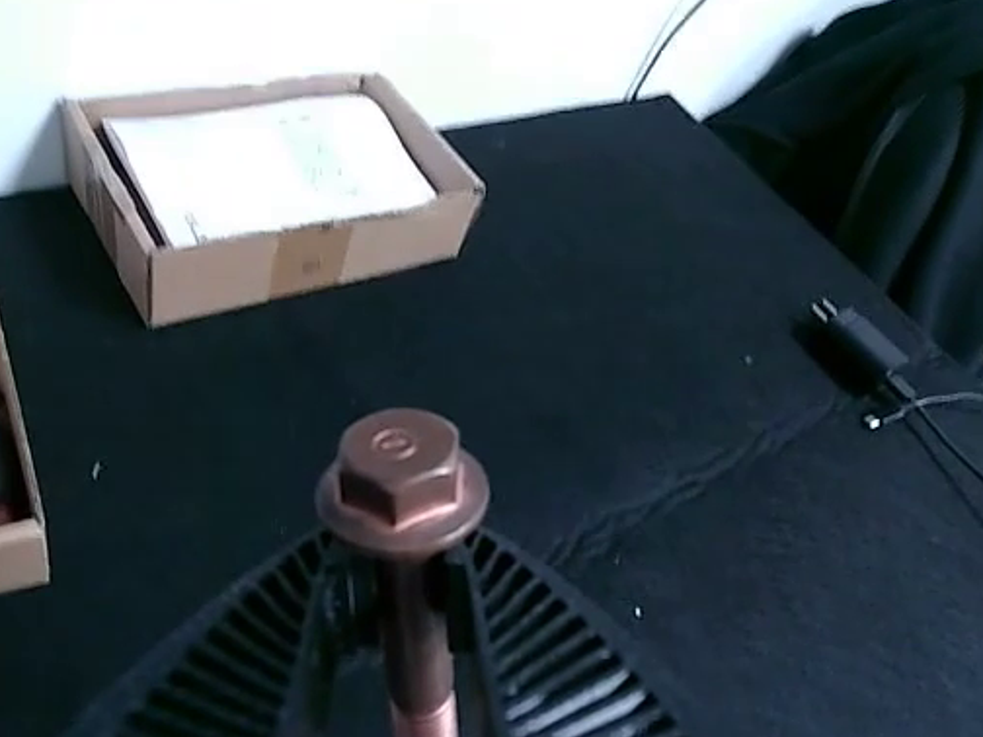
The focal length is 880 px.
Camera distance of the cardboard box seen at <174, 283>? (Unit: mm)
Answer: 402
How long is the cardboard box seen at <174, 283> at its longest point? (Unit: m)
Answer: 0.196
